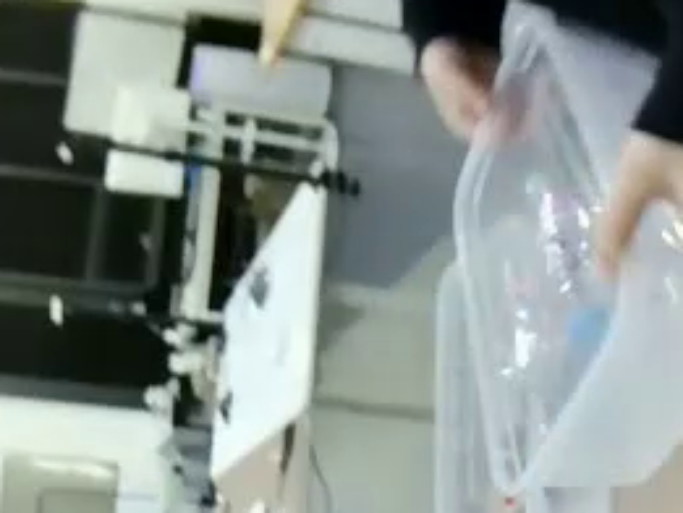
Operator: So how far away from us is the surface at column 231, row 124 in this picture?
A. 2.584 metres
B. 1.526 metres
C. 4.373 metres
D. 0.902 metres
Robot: C
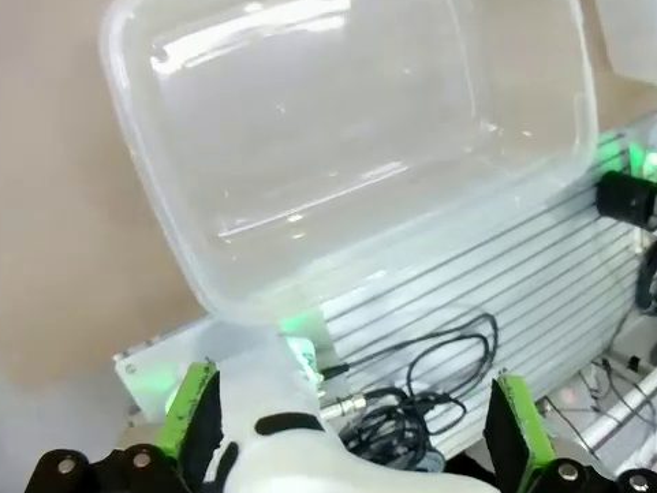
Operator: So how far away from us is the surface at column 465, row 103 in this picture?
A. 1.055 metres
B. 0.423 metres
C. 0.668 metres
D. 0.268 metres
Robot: B
